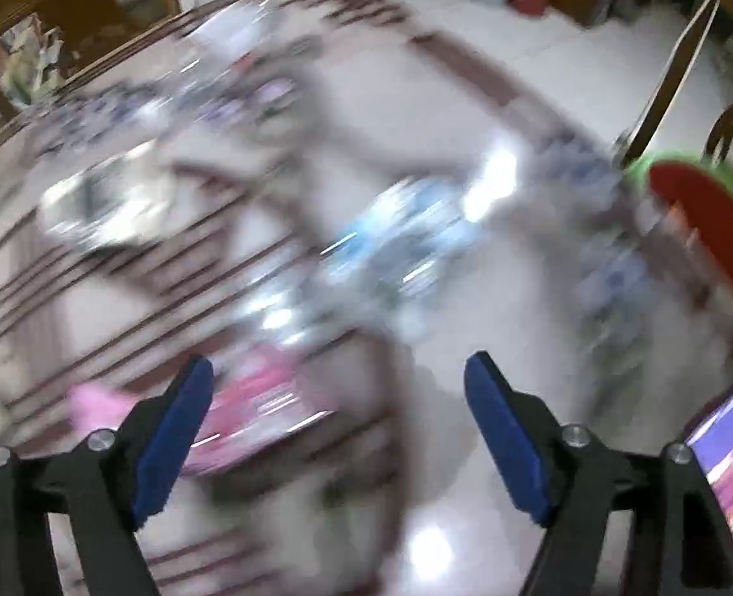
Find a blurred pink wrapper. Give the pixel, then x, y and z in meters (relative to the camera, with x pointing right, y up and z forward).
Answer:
(247, 417), at (-0.063, -0.065, 0.201)

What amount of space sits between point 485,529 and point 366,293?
0.476 ft

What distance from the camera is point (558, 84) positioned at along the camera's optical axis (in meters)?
1.39

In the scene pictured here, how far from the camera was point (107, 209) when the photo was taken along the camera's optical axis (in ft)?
0.75

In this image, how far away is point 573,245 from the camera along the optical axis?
0.23 metres

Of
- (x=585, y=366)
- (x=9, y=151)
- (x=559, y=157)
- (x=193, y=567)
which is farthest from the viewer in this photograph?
(x=9, y=151)

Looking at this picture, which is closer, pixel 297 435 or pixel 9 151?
pixel 297 435

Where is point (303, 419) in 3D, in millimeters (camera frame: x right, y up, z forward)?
(-32, -65, 201)

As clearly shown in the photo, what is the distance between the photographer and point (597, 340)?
21.0 centimetres

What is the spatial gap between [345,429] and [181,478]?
96 millimetres

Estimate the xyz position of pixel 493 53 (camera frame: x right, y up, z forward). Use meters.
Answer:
(0.598, 1.080, 1.479)

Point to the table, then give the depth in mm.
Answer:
(428, 526), 177 mm

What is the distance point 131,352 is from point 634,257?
338 millimetres

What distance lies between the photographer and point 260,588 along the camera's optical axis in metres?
0.16

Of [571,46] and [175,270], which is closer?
[175,270]

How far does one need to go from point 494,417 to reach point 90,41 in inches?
24.90

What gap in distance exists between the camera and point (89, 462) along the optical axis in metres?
0.06

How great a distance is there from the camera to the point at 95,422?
163mm

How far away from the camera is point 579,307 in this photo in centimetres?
21.9
